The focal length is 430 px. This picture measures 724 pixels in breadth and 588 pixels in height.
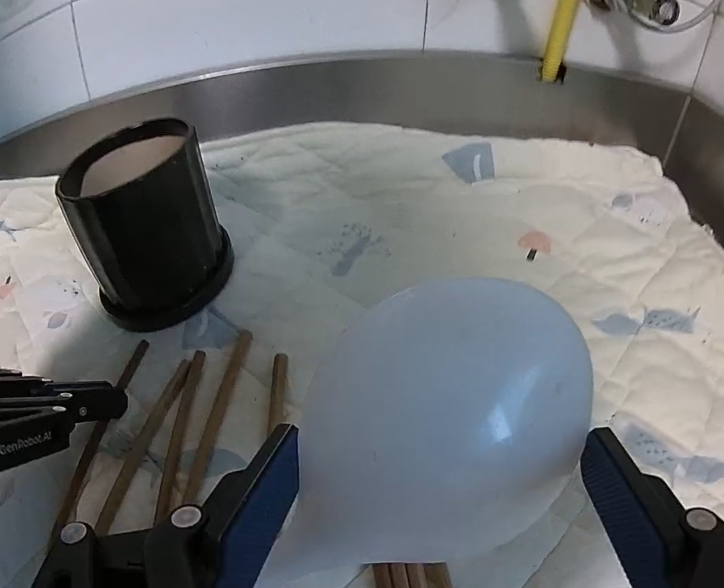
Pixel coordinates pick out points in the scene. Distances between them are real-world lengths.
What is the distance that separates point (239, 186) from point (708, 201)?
0.49 metres

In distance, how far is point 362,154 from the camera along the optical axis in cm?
36.5

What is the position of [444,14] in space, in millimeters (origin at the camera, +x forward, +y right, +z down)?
(321, 62, -252)

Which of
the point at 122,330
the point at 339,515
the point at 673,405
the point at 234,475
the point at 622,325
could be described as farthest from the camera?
the point at 122,330

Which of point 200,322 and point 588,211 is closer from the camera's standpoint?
point 200,322

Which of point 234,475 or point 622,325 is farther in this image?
point 622,325

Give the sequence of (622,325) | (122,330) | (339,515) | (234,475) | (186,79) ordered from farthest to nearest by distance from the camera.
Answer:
1. (186,79)
2. (122,330)
3. (622,325)
4. (339,515)
5. (234,475)

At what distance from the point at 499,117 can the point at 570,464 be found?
1.165 ft

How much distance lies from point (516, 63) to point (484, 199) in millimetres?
136

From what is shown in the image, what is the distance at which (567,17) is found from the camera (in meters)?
0.30

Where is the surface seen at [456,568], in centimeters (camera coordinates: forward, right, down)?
(16.5, 3.9, 12.6)

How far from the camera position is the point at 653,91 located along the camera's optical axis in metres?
0.34

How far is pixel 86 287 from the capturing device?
0.31m

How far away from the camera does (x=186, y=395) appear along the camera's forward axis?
0.24 meters

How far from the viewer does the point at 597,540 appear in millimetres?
162

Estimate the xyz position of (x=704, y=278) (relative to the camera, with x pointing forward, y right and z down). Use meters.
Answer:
(0.250, 0.258, -0.015)

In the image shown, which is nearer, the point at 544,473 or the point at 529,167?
the point at 544,473

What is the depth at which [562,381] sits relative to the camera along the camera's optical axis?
4.15 inches

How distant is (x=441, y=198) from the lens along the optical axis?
0.35 m

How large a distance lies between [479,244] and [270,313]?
162 millimetres

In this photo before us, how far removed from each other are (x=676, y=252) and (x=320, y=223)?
297 millimetres

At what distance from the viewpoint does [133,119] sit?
13.29 inches

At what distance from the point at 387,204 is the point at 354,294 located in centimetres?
10.4
